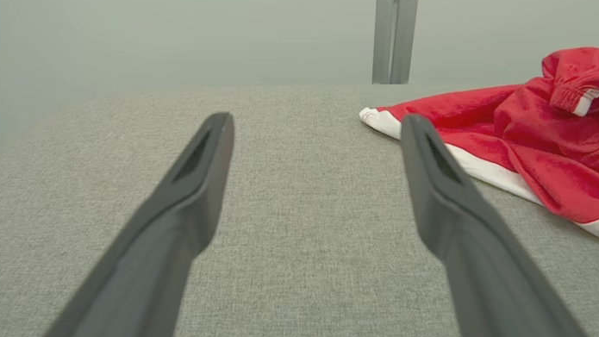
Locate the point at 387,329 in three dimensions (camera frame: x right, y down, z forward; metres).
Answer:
(0.050, 0.090, 0.252)

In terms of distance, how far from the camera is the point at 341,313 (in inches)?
10.25

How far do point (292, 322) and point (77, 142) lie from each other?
1.002ft

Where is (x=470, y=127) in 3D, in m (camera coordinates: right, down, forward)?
(0.162, -0.040, 0.394)

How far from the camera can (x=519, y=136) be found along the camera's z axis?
341 mm

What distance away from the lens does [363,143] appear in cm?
39.8

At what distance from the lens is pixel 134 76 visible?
2.764 ft

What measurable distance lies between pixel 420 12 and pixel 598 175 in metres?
0.55

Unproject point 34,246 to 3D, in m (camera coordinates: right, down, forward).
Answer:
(-0.190, 0.056, 0.309)

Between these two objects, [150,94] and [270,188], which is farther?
[150,94]

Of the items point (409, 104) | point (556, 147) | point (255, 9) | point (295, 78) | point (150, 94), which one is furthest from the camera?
point (295, 78)

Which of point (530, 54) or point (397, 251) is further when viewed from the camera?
point (530, 54)

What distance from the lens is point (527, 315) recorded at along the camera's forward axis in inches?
2.52

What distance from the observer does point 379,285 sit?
0.893 ft

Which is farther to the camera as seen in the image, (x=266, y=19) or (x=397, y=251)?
(x=266, y=19)

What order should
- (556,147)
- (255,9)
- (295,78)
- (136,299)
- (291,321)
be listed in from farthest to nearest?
(295,78)
(255,9)
(556,147)
(291,321)
(136,299)

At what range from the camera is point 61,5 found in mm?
758

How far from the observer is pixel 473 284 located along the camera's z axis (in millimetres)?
73

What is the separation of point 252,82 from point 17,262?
0.61 meters

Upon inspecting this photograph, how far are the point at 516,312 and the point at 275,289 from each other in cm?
22.1

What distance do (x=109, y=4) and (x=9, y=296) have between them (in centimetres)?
64.2

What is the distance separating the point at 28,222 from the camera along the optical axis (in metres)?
0.33

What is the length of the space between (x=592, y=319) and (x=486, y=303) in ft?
0.78
